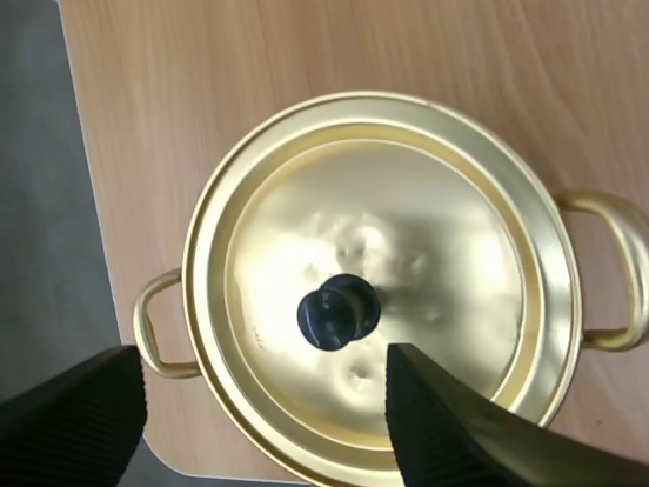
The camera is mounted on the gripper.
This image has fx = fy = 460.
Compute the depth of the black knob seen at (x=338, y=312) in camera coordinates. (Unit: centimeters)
As far as I can tell, the black knob seen at (x=338, y=312) is 16 cm from the camera.
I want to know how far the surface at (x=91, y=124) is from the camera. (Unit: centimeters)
The surface at (x=91, y=124) has a depth from the camera of 35 cm.
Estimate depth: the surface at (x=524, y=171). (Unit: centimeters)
Seen from the camera, the surface at (x=524, y=171) lies at a depth of 16 cm.
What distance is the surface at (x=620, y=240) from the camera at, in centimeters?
The distance between the lens and the surface at (x=620, y=240) is 13 cm.
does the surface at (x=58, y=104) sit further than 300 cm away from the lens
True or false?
false
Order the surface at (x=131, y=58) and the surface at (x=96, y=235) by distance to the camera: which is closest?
Weighing the surface at (x=131, y=58) against the surface at (x=96, y=235) for camera distance, the nearer is the surface at (x=131, y=58).
